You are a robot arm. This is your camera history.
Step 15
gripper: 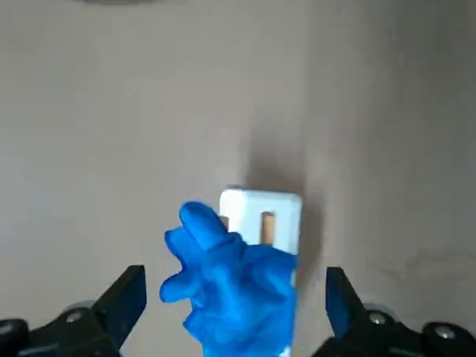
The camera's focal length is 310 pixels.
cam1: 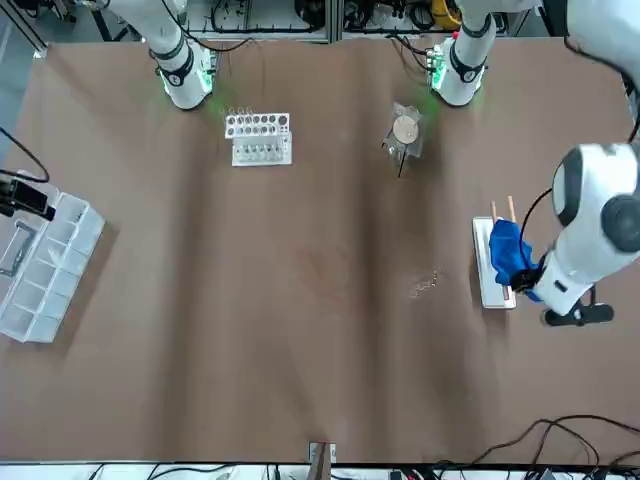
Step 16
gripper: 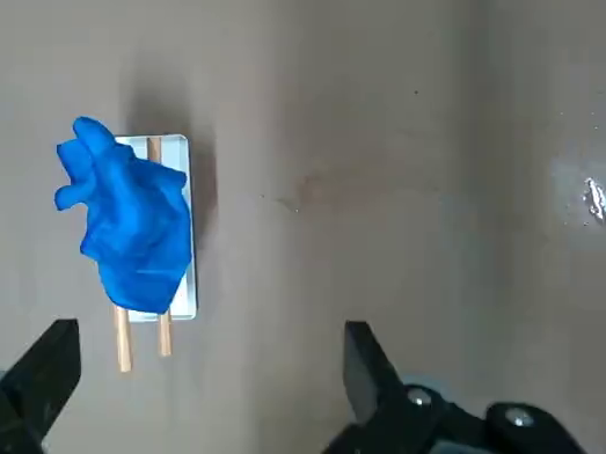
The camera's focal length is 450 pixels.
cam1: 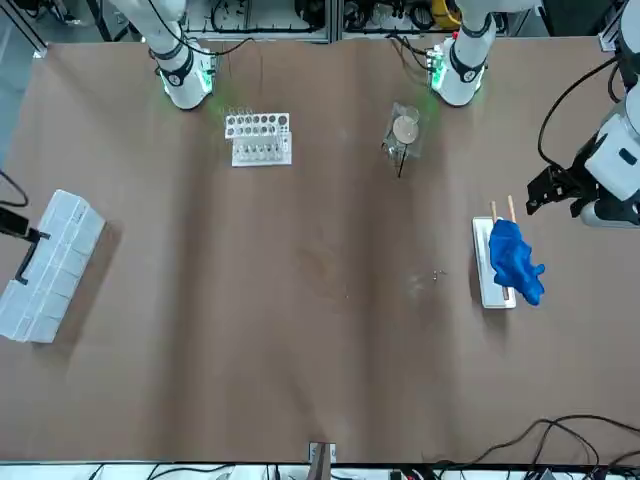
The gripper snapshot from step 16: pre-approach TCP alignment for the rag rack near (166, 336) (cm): left 9 and down 19
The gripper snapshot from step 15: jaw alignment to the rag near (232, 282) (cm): left 1 and down 5
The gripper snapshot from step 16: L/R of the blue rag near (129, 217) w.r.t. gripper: left
